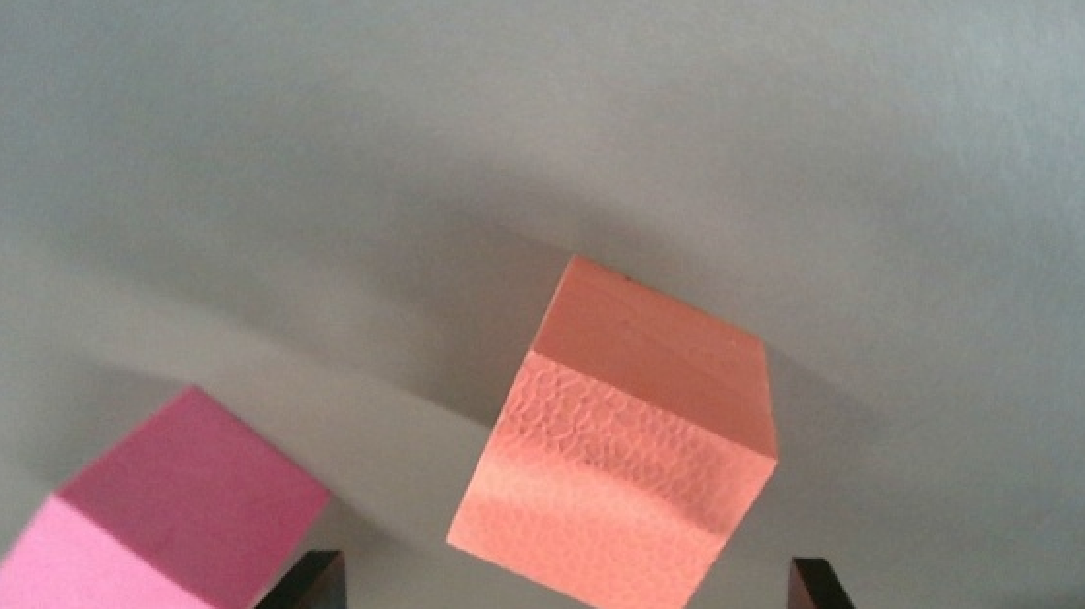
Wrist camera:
Q1. How long does the pink block at (629, 456) measure from end to end? Reply in plain English.
A1. About 0.082 m.

Q2. How wide does the pink block at (629, 456) measure? Reply in plain English.
A2. Somewhere near 0.058 m.

